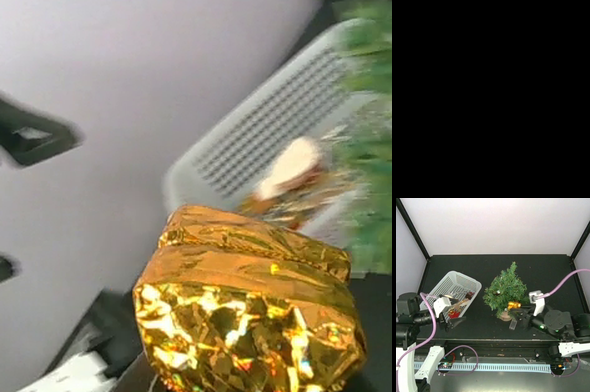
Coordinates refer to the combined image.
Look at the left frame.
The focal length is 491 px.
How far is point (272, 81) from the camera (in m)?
0.672
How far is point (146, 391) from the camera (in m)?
0.069
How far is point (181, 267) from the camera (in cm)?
7.5
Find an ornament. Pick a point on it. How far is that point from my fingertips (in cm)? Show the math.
Where the fingertips would meet: at (241, 362), depth ≈ 9.6 cm
Ornament: at (251, 322), depth ≈ 6.9 cm
Forward = object depth - fingertip depth = 6.9 - 9.6 = -2.7 cm
Right of the fingertips ≈ 0.1 cm
Down from the fingertips ≈ -1.5 cm
Straight-line distance = sqrt(forward^2 + right^2 + down^2) = sqrt((-2.7)^2 + 0.1^2 + (-1.5)^2) = 3.1 cm
